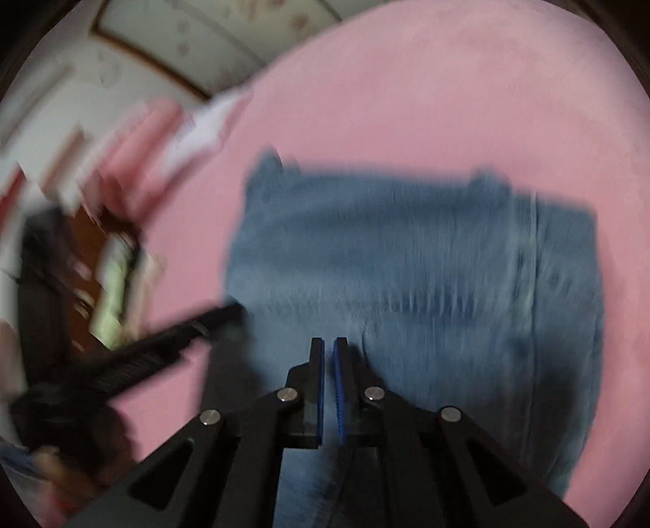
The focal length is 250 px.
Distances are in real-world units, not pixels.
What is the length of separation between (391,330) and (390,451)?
0.08 m

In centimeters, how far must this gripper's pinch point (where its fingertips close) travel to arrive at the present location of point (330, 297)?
3.0

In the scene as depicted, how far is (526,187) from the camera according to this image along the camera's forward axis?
0.360 ft

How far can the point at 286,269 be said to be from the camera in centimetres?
16.9

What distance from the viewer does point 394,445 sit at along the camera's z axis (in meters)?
0.05

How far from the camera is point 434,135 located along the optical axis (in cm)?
16.9

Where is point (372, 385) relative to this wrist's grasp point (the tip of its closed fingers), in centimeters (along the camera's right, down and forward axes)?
(1.7, 0.2, -4.4)

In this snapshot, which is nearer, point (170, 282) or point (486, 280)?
point (486, 280)

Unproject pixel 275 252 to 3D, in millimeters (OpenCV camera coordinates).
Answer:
(-37, -20, 183)

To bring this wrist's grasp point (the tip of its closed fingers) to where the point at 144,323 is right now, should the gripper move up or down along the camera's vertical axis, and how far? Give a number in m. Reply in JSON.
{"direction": "down", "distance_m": 0.071}

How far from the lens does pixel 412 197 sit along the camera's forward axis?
0.14 meters

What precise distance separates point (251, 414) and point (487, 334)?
0.11 metres

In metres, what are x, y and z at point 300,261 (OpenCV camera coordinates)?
(-0.016, -0.012, 0.164)

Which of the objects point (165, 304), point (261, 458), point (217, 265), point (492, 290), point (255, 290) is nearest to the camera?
point (261, 458)

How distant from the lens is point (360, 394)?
0.08 meters

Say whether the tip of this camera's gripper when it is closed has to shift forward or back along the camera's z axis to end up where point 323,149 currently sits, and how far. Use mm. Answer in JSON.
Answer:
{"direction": "forward", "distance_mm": 130}

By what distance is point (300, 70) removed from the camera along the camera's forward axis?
0.54 meters

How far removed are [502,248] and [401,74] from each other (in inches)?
11.28

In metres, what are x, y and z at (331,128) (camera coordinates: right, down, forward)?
(0.009, -0.188, 0.271)

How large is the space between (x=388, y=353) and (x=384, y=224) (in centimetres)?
7.5

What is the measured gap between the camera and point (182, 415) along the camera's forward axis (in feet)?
0.80

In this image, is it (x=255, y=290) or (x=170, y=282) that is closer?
(x=255, y=290)

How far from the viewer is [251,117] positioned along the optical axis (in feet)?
1.90

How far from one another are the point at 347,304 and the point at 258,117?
621mm

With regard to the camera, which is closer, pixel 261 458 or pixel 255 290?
pixel 261 458

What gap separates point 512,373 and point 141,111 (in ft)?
5.37

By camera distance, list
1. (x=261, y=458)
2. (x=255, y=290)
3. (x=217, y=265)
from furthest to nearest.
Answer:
(x=217, y=265), (x=255, y=290), (x=261, y=458)
